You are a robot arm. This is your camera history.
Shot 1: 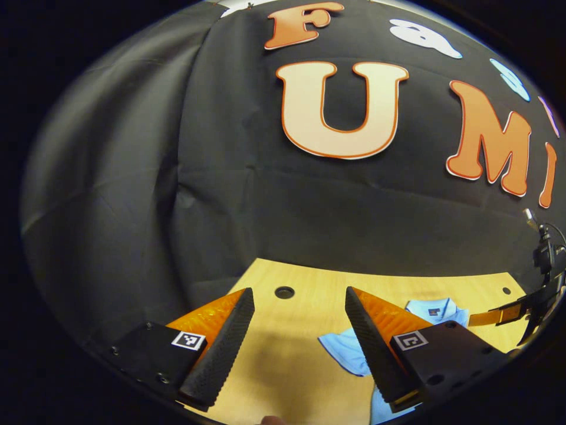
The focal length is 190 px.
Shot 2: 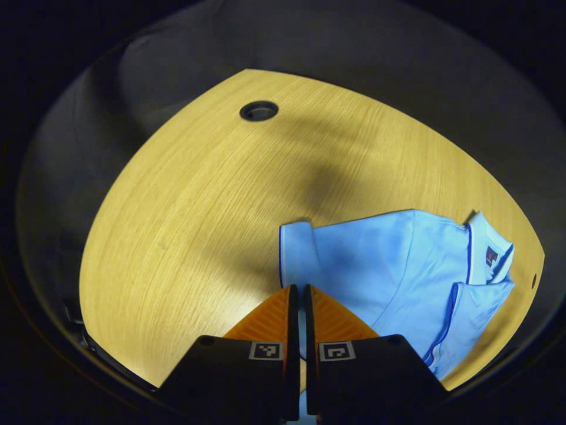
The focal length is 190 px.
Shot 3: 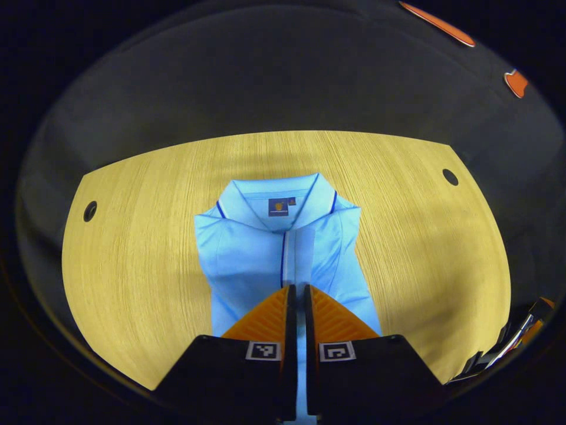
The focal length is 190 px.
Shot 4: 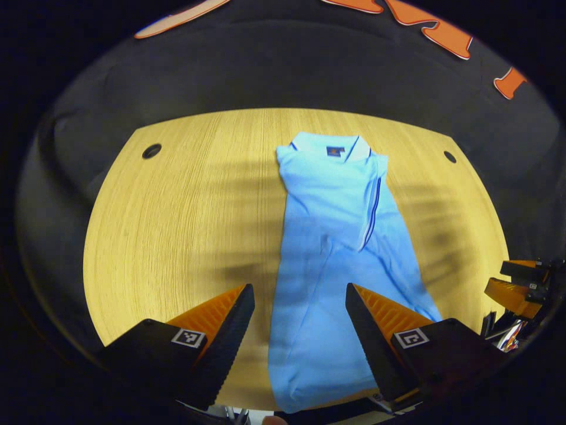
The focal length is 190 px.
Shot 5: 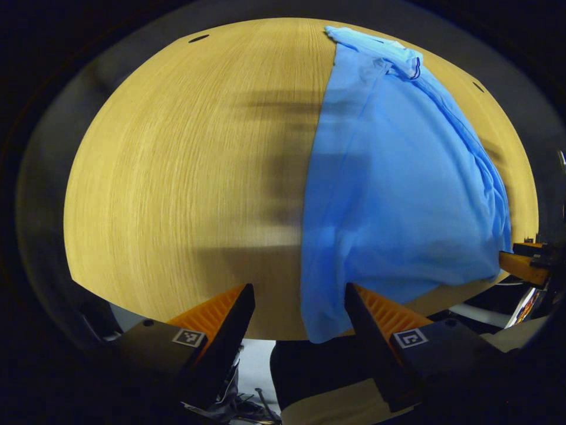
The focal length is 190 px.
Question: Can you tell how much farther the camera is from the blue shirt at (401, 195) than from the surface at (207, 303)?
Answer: 4.2 centimetres

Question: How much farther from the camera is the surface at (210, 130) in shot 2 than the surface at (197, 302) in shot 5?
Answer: 8.4 centimetres

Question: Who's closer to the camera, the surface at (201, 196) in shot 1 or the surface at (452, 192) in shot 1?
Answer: the surface at (452, 192) in shot 1

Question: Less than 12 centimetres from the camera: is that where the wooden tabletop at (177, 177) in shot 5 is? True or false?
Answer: false

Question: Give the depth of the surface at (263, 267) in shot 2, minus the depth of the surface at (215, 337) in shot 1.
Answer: 9.9 centimetres

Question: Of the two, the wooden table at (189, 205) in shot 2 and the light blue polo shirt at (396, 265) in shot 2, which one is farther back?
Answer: the wooden table

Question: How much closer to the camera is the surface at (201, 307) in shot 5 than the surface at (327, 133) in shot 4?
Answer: 30.3 centimetres

